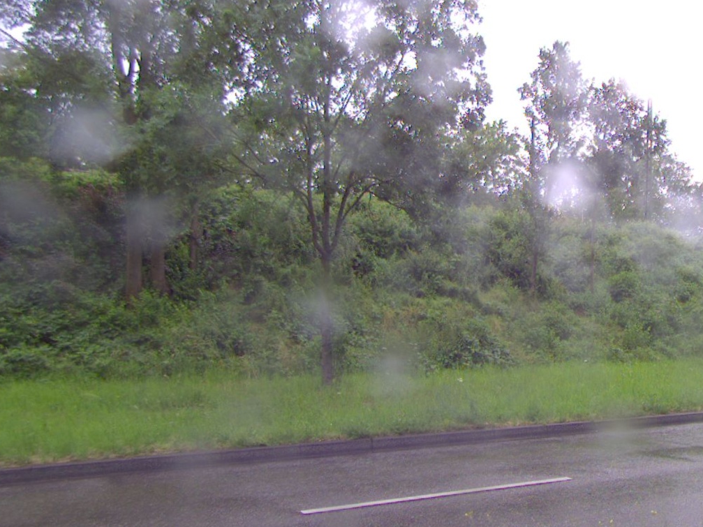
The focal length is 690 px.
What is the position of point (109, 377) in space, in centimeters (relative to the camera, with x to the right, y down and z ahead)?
(-462, 217, 1433)

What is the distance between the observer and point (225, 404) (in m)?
11.8

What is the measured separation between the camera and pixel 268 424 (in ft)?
31.5

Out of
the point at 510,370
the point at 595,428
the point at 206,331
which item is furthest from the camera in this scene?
the point at 206,331

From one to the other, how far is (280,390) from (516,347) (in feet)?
26.3

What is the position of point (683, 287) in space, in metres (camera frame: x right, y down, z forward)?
(13.64, 0.91, 26.50)

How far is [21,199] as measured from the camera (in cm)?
2086

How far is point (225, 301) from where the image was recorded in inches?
704

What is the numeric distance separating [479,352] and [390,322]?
3.15 meters

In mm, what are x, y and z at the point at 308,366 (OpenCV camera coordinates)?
(-948, 2293, 16164)

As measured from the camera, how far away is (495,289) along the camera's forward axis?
2239cm

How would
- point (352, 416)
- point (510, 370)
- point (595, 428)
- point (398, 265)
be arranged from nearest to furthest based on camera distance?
point (352, 416) → point (595, 428) → point (510, 370) → point (398, 265)

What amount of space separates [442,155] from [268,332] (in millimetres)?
7252

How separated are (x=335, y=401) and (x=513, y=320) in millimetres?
9065

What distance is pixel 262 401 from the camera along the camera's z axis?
12.1m

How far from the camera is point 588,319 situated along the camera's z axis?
2185 cm

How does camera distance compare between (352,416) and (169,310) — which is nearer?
(352,416)

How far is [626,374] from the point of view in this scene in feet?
48.6

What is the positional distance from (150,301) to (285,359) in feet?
12.9

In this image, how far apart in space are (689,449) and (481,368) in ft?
16.8

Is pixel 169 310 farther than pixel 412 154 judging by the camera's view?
Yes

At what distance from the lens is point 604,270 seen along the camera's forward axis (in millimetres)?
26764

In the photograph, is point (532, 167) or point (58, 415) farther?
point (532, 167)
